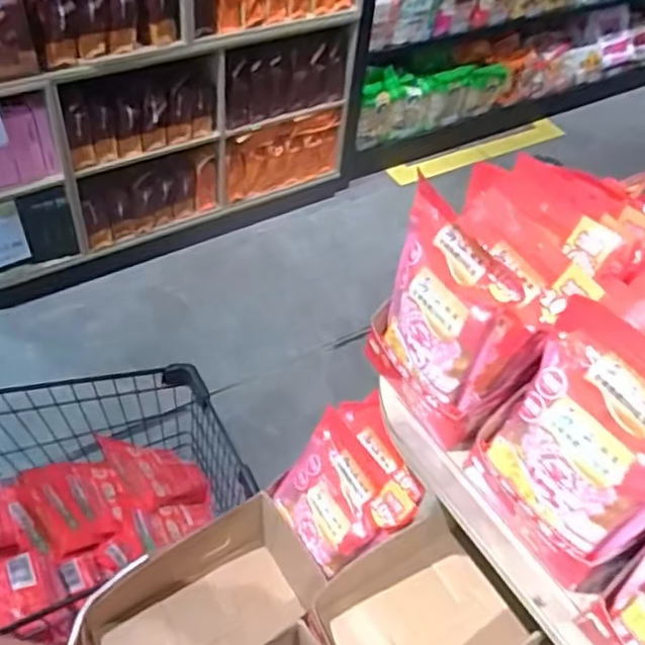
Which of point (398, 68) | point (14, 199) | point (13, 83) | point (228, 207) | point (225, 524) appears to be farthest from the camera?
point (398, 68)

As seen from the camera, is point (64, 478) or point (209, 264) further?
point (209, 264)

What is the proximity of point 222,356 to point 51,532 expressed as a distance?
97.8cm

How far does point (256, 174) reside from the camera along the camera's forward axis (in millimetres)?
2299

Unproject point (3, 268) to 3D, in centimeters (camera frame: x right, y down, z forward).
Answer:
(-92.4, -15.7, 195.5)

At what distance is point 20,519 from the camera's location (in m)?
1.074

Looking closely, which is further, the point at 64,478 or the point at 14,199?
the point at 14,199

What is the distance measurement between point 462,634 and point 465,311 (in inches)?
14.43

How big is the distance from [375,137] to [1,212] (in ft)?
4.465

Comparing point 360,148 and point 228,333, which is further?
point 360,148

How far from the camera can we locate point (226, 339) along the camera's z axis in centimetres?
205.9

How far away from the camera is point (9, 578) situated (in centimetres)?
95.1

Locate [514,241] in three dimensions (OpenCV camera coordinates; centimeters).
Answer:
(18.4, -7.8, 64.8)

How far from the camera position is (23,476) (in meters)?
1.123

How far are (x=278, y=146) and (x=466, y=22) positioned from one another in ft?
3.074

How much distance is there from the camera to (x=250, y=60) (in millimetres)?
2004

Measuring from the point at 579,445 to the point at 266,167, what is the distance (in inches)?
75.19

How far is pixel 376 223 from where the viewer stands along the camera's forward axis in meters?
2.283

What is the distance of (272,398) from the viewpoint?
1921 millimetres

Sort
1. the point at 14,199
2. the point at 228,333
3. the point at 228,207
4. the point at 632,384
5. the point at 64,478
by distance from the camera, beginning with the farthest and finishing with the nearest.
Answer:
the point at 228,207
the point at 228,333
the point at 14,199
the point at 64,478
the point at 632,384

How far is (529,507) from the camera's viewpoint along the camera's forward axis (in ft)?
1.984

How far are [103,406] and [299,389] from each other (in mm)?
861

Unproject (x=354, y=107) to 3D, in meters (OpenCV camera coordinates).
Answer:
(0.111, -0.749, 2.351)
